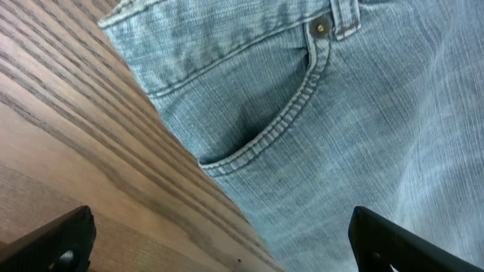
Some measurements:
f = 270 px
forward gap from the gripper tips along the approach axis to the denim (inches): 3.1
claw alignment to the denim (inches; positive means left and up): -3.2, +1.1
